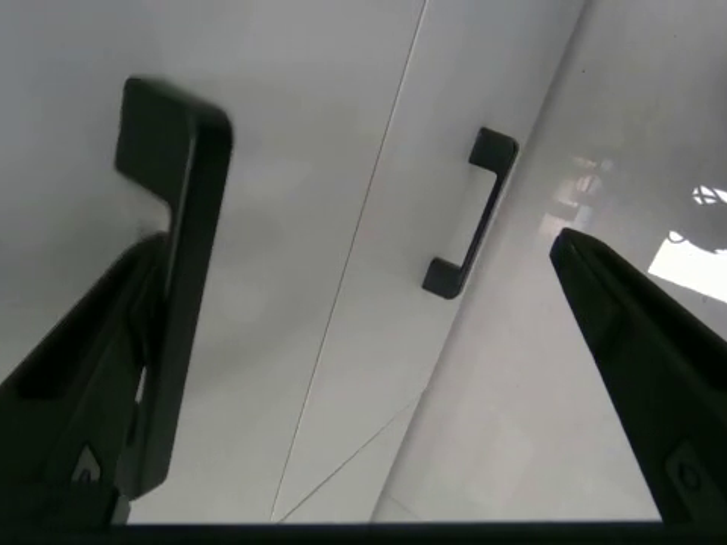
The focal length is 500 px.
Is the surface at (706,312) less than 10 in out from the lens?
No
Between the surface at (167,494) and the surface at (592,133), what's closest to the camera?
surface at (167,494)
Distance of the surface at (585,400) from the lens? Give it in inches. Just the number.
19.1
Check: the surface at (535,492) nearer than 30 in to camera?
Yes
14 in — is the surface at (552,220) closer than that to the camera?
No
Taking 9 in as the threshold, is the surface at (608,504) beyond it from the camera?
Yes
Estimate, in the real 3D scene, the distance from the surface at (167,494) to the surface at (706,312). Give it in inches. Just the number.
17.1
